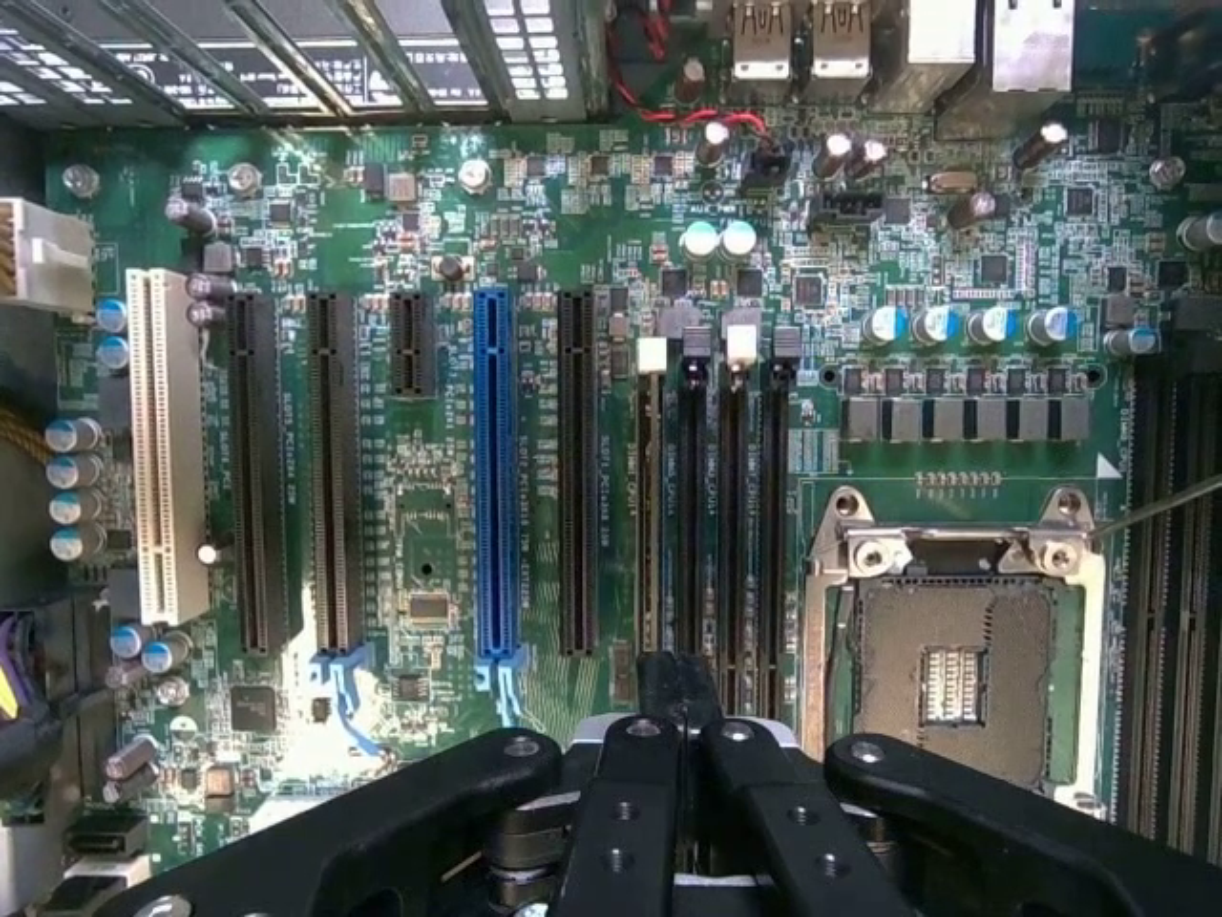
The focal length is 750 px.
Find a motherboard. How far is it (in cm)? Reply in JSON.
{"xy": [541, 405], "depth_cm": 18.9}
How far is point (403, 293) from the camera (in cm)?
18.2
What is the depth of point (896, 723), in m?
0.192
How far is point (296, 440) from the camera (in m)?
0.190
